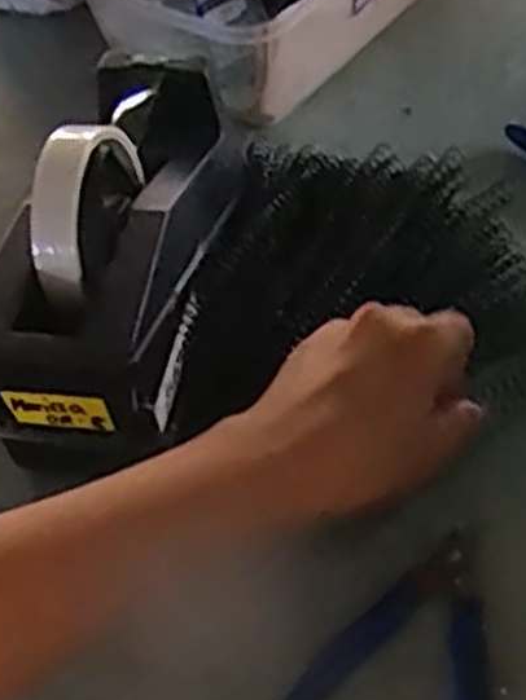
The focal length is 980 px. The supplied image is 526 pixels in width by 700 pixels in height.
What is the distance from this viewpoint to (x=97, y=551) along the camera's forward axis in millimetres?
331

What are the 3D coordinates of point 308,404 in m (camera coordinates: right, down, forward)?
(0.017, 0.020, 0.356)

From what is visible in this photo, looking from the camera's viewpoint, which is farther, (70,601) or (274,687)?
(274,687)

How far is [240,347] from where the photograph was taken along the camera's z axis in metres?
0.455

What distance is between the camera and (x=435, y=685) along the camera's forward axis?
37.4 cm

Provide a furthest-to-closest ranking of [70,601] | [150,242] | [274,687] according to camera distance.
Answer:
[150,242] → [274,687] → [70,601]

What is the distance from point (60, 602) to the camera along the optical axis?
12.79 inches

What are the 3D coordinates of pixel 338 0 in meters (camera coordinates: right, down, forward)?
(0.045, -0.200, 0.600)

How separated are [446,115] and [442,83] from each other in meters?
0.030

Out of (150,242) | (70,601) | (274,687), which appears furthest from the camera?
(150,242)

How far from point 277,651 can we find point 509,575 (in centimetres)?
10.4

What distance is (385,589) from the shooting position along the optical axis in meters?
0.397

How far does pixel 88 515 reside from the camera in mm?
337

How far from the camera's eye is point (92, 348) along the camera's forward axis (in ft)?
1.286

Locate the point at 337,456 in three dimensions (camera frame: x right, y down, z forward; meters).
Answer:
(0.027, 0.039, 0.354)

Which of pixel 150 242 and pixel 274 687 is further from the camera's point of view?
pixel 150 242

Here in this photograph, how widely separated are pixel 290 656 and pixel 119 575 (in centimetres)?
9.1

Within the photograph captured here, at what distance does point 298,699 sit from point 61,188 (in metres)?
0.232

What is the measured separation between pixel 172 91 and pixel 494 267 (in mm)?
183

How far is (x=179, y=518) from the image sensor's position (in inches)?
13.34

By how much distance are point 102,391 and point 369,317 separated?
0.111 meters

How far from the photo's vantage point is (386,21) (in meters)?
0.665
